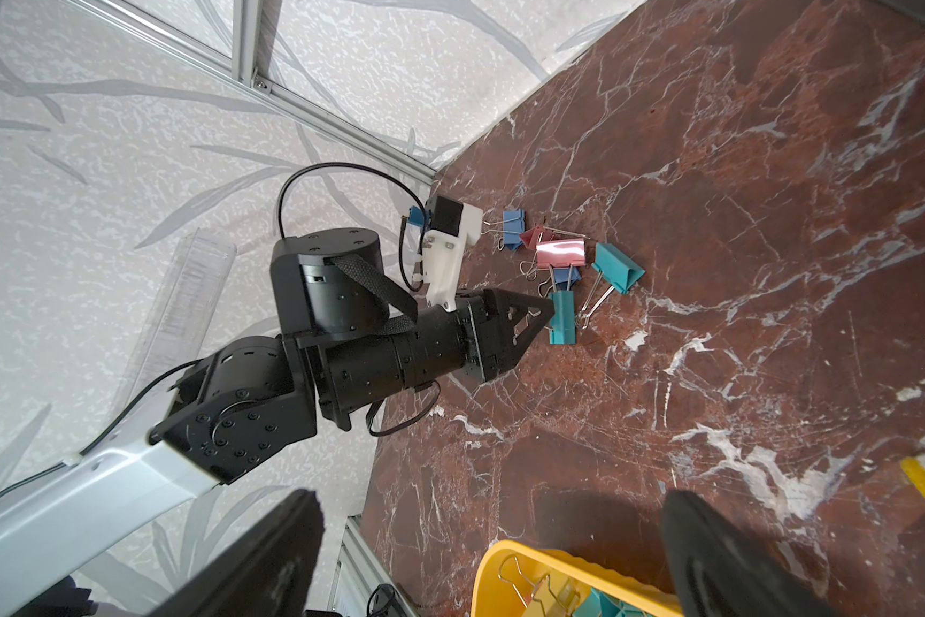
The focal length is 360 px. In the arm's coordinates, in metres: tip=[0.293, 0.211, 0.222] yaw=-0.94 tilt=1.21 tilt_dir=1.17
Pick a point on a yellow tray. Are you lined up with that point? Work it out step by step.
Yellow tray: at (642, 595)
Where the gripper would land if lowered vertically: (793, 502)
Offset right in the picture ≈ -0.065 m
Offset up in the picture ≈ -0.044 m
Picture right, in the arm's axes = (cos(yaw), sin(yaw)) = (cos(-0.94), sin(-0.94)) = (0.590, -0.808)
Picture up, in the arm's axes = (-sin(yaw), cos(yaw)) = (0.808, 0.590)
Move = offset right * picture right + offset up * picture up = -0.065 * (0.590, -0.808) + (-0.044) * (0.808, 0.590) = (-0.074, 0.027) m
Target = tip + move = (0.293, 0.211) + (-0.074, 0.027) = (0.219, 0.238) m
Length of the move = sqrt((-0.074)^2 + 0.027^2) = 0.079 m
Lined up (within 0.02 m)? 0.079 >= 0.02, so no
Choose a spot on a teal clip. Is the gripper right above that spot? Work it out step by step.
Teal clip: at (563, 321)
Where the gripper would land if lowered vertically: (793, 502)
Offset right in the picture ≈ -0.140 m
Offset up in the picture ≈ 0.148 m
Picture right, in the arm's axes = (cos(yaw), sin(yaw)) = (cos(-0.94), sin(-0.94)) = (0.590, -0.808)
Picture up, in the arm's axes = (-sin(yaw), cos(yaw)) = (0.808, 0.590)
Move = offset right * picture right + offset up * picture up = -0.140 * (0.590, -0.808) + 0.148 * (0.808, 0.590) = (0.037, 0.200) m
Target = tip + move = (0.293, 0.211) + (0.037, 0.200) = (0.330, 0.411) m
Length of the move = sqrt(0.037^2 + 0.200^2) = 0.203 m
Lined up (within 0.02 m)? 0.203 >= 0.02, so no
